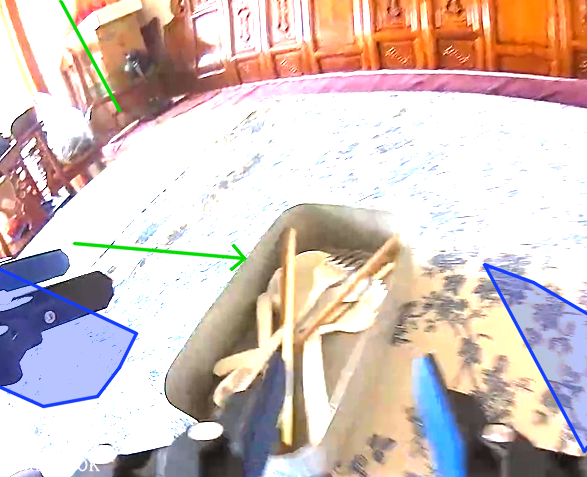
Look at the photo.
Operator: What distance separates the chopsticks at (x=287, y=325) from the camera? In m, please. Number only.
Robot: 0.255
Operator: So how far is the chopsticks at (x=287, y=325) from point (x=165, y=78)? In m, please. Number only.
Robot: 2.059
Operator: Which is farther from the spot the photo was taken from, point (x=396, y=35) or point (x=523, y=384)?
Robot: point (x=396, y=35)
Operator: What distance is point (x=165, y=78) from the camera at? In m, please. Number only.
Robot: 1.878
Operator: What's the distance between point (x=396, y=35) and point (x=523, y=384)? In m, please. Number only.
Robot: 1.292
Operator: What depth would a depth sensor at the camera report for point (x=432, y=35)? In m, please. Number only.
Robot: 1.064
